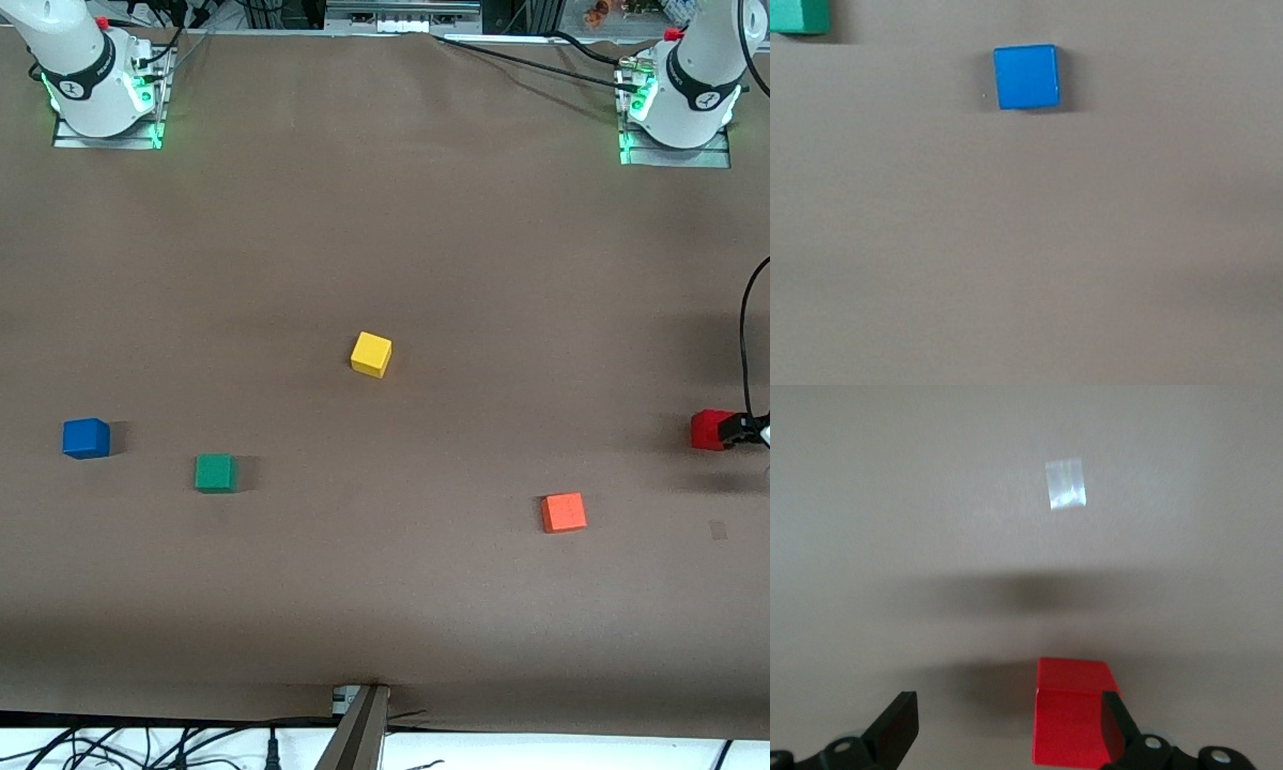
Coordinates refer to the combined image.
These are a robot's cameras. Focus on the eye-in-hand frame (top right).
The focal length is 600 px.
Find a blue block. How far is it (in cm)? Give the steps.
Location: (1027, 77)
Edge pixels: (995, 79), (1060, 75)
Size in the image = sqrt((1060 - 995)**2 + (79 - 75)**2) = 65 px
Actual size ~ 5.3 cm
Depth = focal length * actual size / size in the image = 600 * 5.3 / 65 = 48.9 cm
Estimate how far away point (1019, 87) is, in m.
0.49
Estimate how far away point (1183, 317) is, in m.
0.60
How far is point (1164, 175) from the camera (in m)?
0.56
